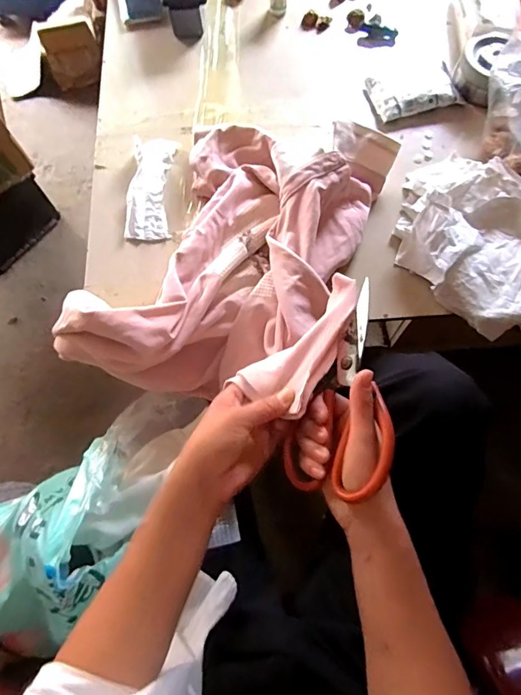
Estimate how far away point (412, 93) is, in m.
0.676
